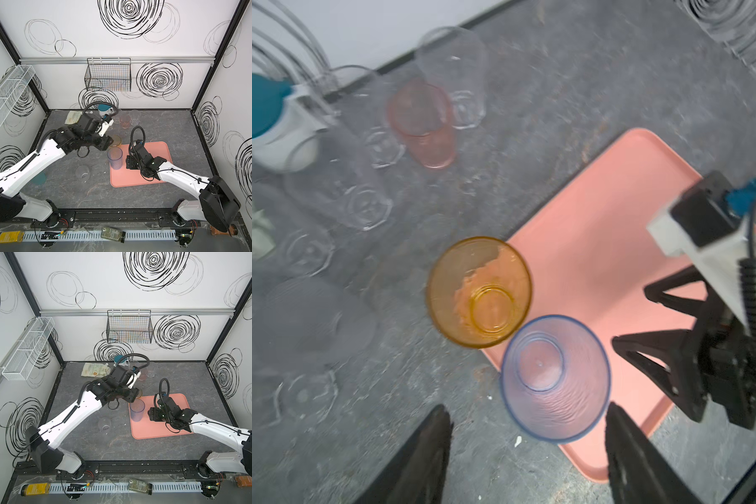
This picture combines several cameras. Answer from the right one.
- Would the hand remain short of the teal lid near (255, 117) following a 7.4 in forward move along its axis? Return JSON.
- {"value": true}
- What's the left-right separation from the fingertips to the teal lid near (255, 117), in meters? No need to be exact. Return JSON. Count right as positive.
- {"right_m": -0.31}
